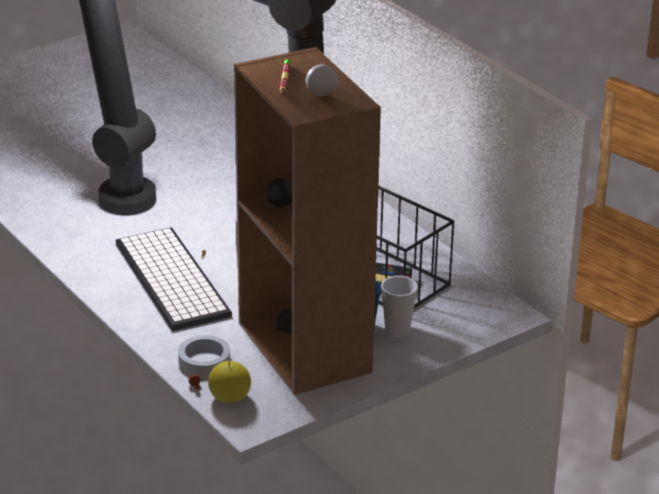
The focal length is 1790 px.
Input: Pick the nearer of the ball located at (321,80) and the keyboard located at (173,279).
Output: the ball
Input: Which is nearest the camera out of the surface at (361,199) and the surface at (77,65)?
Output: the surface at (361,199)
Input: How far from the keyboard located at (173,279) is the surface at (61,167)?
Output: ~0.58 m
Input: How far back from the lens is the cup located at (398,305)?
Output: ~3.55 m
